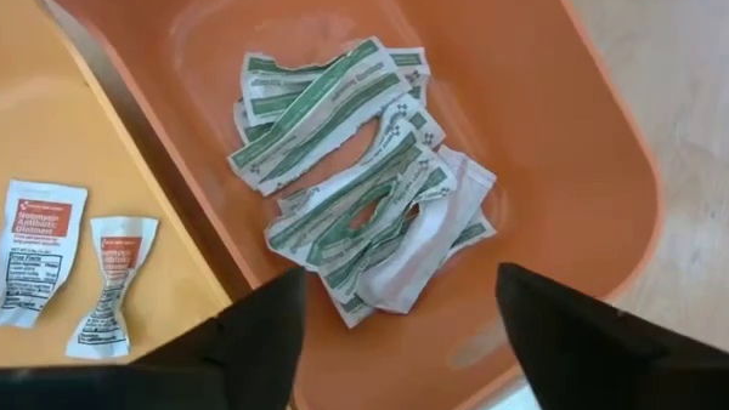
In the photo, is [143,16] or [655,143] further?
[655,143]

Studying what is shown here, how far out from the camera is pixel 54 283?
16.9 cm

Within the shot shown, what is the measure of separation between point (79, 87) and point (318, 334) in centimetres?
15.3

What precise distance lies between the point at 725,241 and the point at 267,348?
0.264m

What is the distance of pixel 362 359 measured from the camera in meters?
0.162

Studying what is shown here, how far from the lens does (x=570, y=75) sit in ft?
0.454

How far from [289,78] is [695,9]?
23.1 centimetres

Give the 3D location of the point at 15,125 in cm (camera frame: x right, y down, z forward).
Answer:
(-15.3, -3.5, 17.0)

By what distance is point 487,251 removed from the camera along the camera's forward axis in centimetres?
19.2

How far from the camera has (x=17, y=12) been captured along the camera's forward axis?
13.1 centimetres

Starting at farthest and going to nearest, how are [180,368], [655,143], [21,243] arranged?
1. [655,143]
2. [21,243]
3. [180,368]

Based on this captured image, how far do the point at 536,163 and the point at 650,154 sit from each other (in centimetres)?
4.7

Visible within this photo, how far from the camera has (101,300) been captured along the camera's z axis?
170 mm

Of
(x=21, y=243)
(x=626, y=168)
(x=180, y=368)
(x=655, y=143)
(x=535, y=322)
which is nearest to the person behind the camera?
(x=180, y=368)

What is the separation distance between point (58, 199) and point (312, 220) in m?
0.112

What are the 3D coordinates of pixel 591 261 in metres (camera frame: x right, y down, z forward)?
(0.084, 0.021, 0.146)

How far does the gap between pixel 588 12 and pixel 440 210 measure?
0.455 feet

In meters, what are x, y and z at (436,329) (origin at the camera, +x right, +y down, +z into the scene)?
(0.031, 0.053, 0.167)

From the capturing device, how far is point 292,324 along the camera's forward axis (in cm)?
8.9

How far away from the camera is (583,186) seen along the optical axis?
0.154 m

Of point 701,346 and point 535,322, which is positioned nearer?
point 701,346

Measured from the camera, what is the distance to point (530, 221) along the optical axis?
18.6 cm

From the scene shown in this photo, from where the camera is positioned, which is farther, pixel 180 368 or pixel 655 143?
pixel 655 143
